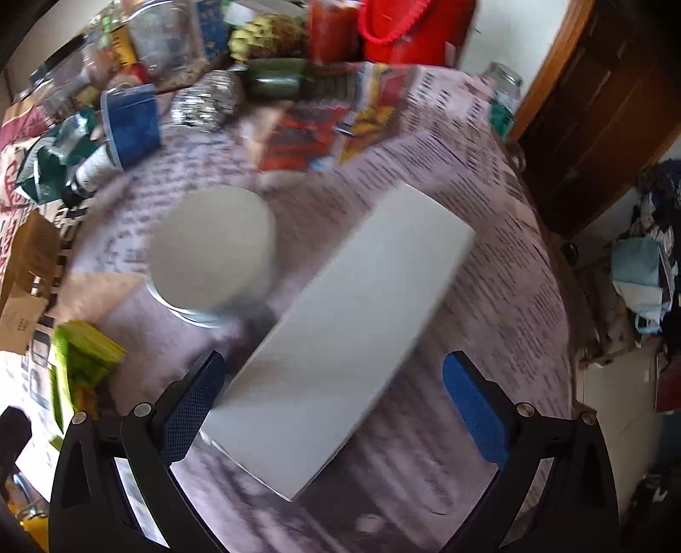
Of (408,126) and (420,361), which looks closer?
(420,361)

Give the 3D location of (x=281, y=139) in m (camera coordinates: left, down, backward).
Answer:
(0.040, -0.110, -0.179)

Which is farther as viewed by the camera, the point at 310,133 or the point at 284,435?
the point at 310,133

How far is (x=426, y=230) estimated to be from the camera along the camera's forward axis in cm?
13.1

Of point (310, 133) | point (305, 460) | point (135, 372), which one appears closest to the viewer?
point (305, 460)

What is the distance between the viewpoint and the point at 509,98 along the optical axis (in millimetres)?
383

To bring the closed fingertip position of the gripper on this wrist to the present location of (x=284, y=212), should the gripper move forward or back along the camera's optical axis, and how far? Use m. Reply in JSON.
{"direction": "forward", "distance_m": 0.024}

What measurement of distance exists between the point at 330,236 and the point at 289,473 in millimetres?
123

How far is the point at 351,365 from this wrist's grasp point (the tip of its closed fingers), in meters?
0.028

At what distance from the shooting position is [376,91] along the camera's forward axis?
8.30 inches

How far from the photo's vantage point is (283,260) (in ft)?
0.467

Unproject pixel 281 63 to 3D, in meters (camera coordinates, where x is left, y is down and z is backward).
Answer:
(0.046, -0.193, -0.169)

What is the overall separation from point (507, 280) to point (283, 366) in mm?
143

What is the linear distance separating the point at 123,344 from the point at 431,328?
0.183m

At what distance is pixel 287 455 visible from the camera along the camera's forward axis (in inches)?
3.36

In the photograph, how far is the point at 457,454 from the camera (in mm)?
105

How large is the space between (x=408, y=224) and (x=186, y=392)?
126mm

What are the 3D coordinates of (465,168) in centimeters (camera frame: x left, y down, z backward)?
(-10.7, -9.1, -17.7)

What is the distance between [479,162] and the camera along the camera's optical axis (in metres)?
0.181

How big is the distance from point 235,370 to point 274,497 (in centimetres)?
7.1

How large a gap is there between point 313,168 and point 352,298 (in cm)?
10.4

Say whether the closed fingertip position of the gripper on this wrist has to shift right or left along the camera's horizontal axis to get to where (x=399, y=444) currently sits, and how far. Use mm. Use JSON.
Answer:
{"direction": "right", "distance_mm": 31}

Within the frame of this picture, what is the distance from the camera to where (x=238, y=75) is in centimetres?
15.9

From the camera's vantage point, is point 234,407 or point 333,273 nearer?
point 234,407

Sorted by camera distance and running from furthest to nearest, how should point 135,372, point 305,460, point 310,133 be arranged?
point 310,133 > point 135,372 > point 305,460

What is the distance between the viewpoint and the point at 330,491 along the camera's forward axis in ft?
0.324

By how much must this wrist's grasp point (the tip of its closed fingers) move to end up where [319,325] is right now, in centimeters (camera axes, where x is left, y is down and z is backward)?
(0.7, -1.8, 2.1)
